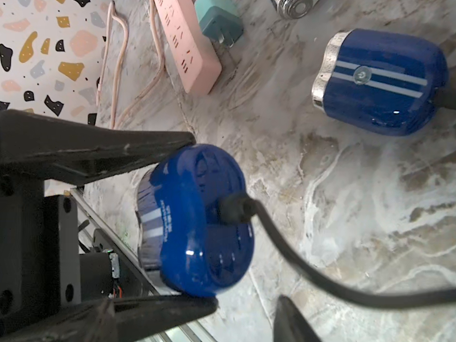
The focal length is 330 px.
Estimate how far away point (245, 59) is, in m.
0.330
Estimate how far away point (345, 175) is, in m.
0.229
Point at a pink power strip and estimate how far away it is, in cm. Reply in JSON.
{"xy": [193, 52], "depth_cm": 35.5}
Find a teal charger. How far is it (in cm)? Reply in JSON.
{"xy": [216, 10], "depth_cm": 31.9}
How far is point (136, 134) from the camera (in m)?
0.139
